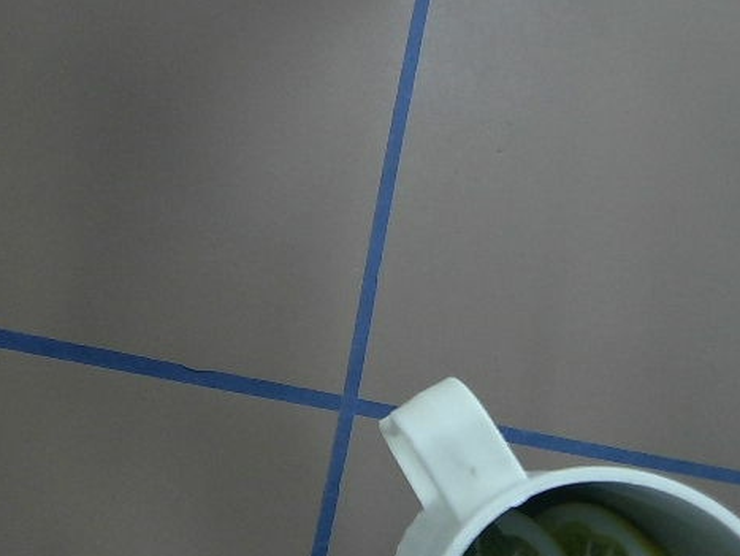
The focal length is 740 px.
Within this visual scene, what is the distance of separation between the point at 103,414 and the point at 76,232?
0.103 m

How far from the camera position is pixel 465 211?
488mm

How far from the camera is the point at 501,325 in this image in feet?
1.608

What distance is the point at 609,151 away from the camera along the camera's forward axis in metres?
0.529

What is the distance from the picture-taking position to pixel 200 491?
0.421 metres

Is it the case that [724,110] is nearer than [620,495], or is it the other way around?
[620,495]

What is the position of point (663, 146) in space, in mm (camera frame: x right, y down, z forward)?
(216, -97, 545)

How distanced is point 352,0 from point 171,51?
12.2 cm

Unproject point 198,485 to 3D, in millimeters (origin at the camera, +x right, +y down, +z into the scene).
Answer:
(-97, 118, 420)

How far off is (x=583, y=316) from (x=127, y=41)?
34.3 centimetres

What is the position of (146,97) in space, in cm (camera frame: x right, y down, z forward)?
(-13.1, -10.6, 42.9)

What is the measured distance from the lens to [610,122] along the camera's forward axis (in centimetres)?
53.1

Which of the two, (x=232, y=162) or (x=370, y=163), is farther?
(x=370, y=163)

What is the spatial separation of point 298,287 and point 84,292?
4.80 inches

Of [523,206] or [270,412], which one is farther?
[523,206]

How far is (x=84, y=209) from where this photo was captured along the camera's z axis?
41.3cm

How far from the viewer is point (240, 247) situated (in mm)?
439

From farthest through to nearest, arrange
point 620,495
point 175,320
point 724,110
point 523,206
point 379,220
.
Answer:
point 724,110, point 523,206, point 379,220, point 175,320, point 620,495

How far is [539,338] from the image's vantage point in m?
0.499

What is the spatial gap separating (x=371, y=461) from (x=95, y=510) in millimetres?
160

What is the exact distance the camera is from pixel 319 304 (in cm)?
45.2

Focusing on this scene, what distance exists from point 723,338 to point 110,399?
0.429m

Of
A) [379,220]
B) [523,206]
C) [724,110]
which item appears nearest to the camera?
[379,220]
